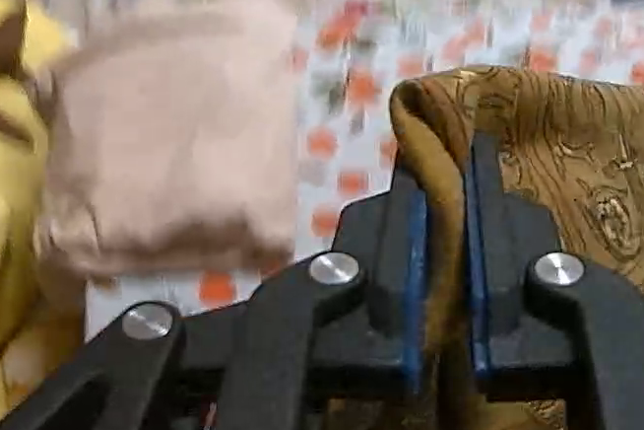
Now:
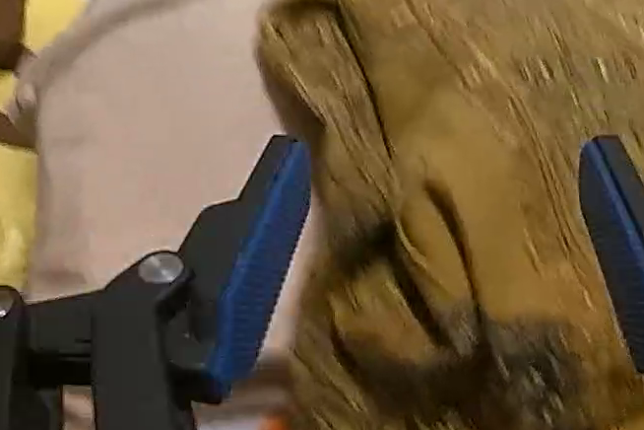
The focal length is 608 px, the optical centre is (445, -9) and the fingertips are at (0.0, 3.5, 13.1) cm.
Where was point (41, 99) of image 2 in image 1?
[58, 93]
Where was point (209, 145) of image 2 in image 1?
[195, 147]
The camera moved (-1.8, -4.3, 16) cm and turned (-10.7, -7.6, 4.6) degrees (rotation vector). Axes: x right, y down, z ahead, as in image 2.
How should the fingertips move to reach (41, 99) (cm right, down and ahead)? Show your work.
Match in image 1: (58, 93)
Lens distortion: significant, but it mostly cancels in the depth
Without the rotation = (58, 93) rotated by (10.7, 7.6, -4.6) degrees = (172, 0)
Parallax in x = 172 - 41 = 131 px
Pixels from centre = 172 - 445 = -273 px
Depth = (focal length * move right - pixels from centre * move ahead) / parallax = (608 * (-1.8) - (-273) * 16) / 131 = (-1094.4 - (-4368)) / 131 = 3273.6 / 131 = 25.0 cm
Right of the camera: about -20.1 cm
Down from the camera: about 5.3 cm
From the fingertips = (right, down, depth) - fingertips = (-20.1, 5.3, 25.0) - (0.0, 3.5, 13.1) = (-20.1, 1.8, 11.9) cm
If I closed now, would that point be between the fingertips? no
